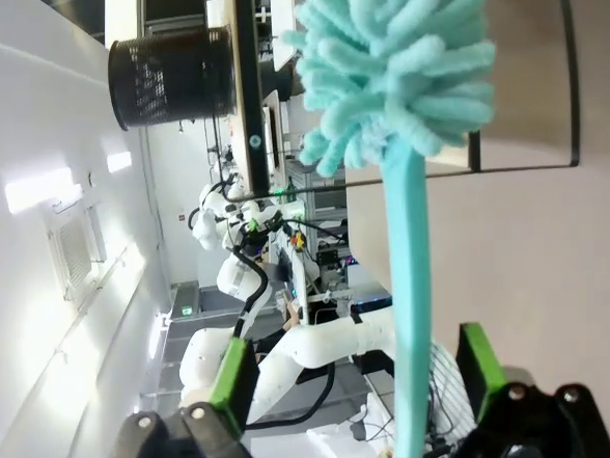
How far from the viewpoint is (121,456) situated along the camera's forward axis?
0.253 feet

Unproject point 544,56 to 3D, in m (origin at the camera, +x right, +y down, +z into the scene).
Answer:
(0.261, -0.189, 0.325)

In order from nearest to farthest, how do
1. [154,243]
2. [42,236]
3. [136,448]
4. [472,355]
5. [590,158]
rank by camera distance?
[136,448]
[472,355]
[590,158]
[42,236]
[154,243]

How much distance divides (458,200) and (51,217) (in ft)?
9.445

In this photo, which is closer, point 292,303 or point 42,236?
point 42,236

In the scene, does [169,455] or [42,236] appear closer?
[169,455]

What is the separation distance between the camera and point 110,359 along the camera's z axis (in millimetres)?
3238

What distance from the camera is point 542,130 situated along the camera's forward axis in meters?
0.359

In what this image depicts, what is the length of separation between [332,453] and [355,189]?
2.627 feet

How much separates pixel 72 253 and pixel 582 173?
3.308 meters

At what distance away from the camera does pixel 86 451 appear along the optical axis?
2159mm

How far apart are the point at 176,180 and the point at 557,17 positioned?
625.3 centimetres

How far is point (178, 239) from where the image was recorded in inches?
249.10

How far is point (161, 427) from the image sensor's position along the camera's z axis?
8.6cm

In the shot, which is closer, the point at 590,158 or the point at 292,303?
the point at 590,158

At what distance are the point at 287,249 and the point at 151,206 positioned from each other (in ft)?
12.886

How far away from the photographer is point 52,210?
246.6 centimetres

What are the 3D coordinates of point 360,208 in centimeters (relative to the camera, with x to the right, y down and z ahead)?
(14.8, -5.5, 99.9)

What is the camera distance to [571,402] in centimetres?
7.4

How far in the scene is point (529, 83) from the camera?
14.15 inches

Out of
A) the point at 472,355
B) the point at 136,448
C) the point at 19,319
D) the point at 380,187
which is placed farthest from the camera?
the point at 19,319

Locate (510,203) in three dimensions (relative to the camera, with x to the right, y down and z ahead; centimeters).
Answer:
(26.4, -3.4, 43.6)

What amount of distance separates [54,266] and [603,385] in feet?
9.949
